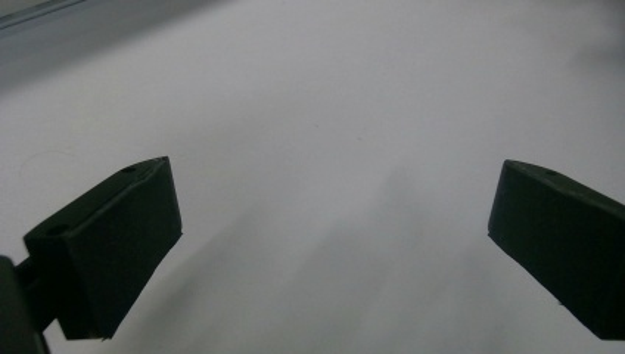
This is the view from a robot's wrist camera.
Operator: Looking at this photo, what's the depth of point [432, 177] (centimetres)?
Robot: 14.0
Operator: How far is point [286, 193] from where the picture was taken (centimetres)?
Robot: 12.8
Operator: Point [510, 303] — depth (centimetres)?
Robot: 11.6
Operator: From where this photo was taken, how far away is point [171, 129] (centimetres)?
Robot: 13.8
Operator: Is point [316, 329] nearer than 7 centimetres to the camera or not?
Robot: No
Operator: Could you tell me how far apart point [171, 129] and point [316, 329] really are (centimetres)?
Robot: 10.0
